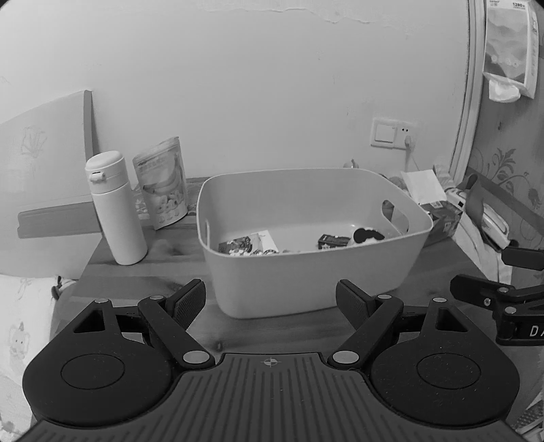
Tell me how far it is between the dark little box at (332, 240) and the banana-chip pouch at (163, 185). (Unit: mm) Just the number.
309
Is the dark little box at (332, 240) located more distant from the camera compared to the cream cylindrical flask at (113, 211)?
yes
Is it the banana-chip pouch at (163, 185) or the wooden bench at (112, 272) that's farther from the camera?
banana-chip pouch
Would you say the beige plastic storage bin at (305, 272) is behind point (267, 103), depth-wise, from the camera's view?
no
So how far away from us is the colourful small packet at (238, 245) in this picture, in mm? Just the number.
366
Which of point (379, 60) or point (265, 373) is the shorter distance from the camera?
point (265, 373)
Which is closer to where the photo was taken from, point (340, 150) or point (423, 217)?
point (423, 217)
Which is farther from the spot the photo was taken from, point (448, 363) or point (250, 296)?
point (250, 296)
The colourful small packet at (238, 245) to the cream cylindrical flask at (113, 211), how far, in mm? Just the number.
189
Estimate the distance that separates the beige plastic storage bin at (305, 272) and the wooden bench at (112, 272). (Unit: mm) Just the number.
309
